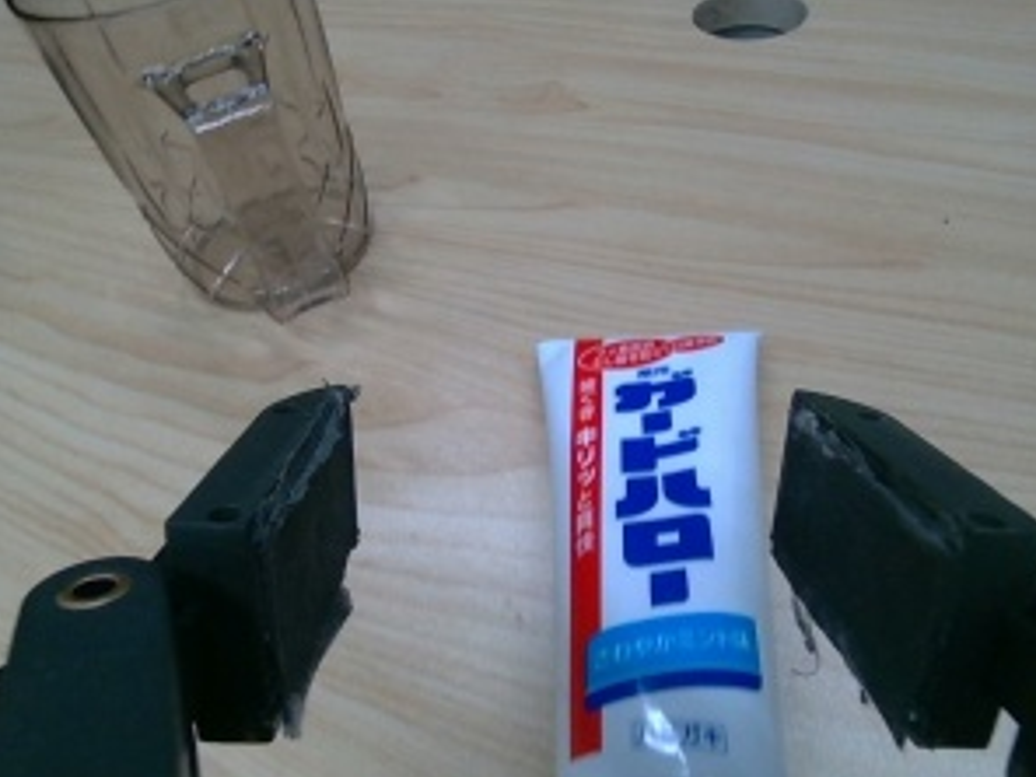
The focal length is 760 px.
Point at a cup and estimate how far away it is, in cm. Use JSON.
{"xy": [194, 75], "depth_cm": 19.5}
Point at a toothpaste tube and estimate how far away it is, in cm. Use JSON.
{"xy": [670, 764], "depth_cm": 12.0}
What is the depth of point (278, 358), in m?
0.24
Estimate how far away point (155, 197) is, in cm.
22.4
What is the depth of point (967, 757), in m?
0.15
